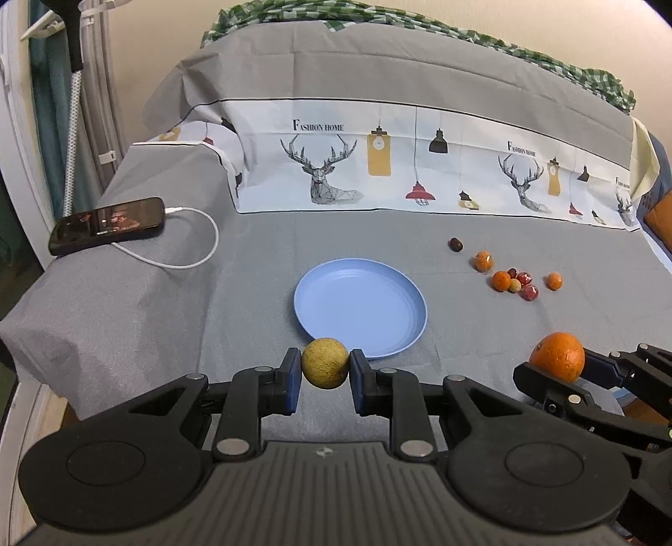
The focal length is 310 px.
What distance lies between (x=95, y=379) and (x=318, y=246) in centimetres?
44.6

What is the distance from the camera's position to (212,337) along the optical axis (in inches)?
16.32

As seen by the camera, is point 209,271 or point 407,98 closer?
point 209,271

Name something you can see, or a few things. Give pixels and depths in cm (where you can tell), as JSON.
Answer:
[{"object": "light blue plate", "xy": [360, 309], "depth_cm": 47.0}, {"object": "black phone", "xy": [107, 225], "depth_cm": 31.1}, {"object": "round yellow-brown fruit", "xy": [324, 362], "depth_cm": 12.9}, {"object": "white charging cable", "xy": [218, 236]}]

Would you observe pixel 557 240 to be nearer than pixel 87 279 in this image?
No

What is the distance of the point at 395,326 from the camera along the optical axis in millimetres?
445

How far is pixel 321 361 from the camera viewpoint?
5.10 inches

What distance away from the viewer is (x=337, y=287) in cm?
49.7

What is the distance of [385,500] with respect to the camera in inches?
1.77

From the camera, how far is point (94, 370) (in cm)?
21.2

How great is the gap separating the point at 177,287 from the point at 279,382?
293 mm

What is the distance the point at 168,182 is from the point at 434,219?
558 millimetres

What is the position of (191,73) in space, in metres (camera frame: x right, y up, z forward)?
(-0.340, 0.518, 0.603)

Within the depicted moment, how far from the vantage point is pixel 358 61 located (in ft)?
2.054

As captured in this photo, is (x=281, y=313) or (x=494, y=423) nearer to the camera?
(x=494, y=423)

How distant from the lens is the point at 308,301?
46.6 cm

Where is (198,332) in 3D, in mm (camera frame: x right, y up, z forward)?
(-167, -67, 377)

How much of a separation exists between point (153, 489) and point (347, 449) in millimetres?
41
